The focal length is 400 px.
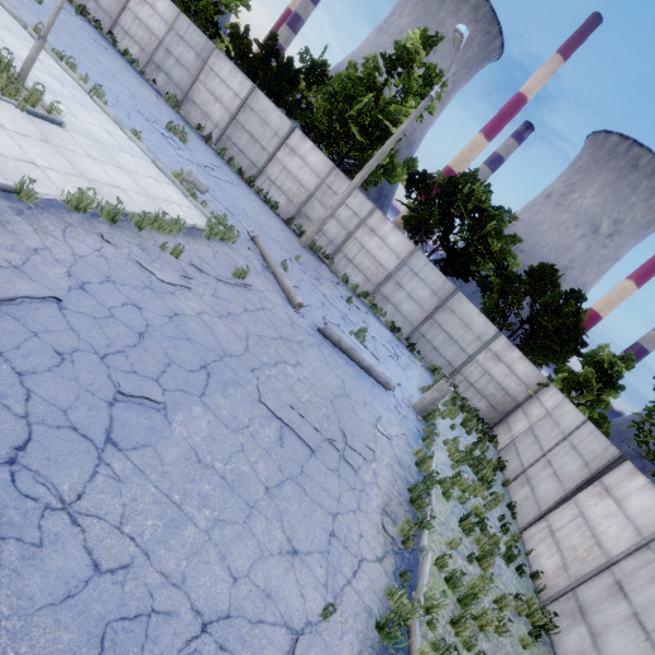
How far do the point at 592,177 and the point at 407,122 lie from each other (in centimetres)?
7768

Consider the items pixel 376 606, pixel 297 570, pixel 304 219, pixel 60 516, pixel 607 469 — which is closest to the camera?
pixel 60 516

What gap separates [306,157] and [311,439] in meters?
17.4

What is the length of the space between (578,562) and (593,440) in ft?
14.5

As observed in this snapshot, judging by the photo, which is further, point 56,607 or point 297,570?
point 297,570

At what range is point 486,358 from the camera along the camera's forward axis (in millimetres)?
19628

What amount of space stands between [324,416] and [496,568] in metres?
5.35

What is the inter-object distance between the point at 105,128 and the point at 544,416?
60.5ft

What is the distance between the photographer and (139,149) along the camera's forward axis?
12.9 m

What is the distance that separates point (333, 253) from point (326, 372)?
1195cm

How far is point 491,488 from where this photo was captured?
41.0 ft

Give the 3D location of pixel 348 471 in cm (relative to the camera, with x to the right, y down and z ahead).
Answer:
(40, 272, 750)

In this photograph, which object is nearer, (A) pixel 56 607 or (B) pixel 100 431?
(A) pixel 56 607

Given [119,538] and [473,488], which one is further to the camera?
[473,488]

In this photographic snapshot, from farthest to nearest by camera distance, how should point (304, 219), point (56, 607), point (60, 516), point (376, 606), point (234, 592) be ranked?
1. point (304, 219)
2. point (376, 606)
3. point (234, 592)
4. point (60, 516)
5. point (56, 607)

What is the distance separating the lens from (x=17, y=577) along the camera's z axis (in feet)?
10.1

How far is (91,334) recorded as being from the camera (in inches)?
219

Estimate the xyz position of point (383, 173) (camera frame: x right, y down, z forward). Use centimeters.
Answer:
(327, -874, 2342)

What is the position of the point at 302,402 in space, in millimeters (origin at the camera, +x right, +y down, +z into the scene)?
(-483, 1535, 8154)

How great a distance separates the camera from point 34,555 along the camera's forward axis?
3262mm

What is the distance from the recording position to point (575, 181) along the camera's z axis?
257ft

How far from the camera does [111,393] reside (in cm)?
503

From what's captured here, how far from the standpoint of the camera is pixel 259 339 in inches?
355
